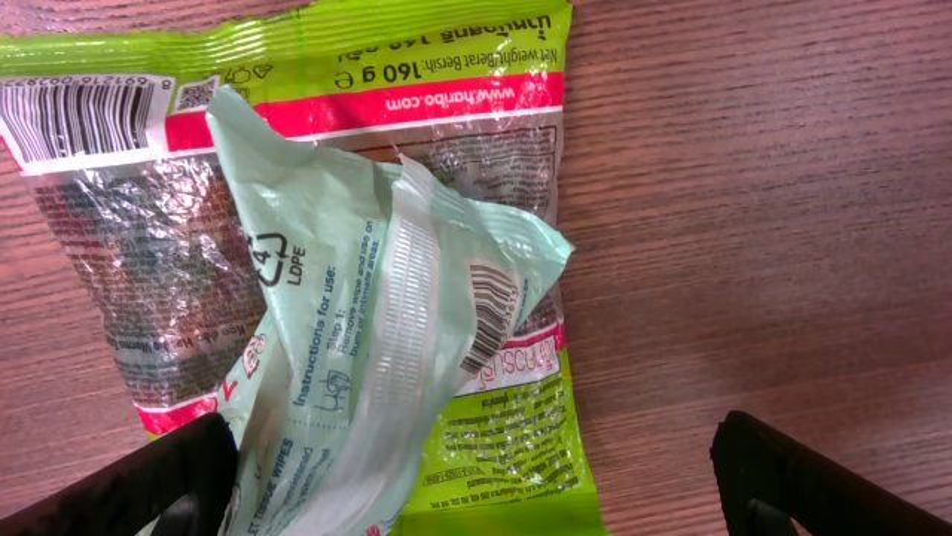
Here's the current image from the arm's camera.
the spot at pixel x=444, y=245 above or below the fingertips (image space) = above
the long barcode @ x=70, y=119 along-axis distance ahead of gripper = 0.042 m
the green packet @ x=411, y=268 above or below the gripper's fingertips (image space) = above
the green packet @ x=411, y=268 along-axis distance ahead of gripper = 0.018 m
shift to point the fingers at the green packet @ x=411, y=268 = 0.013 m left / 0.029 m up
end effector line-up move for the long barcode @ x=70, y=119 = 0.092 m left / 0.055 m up
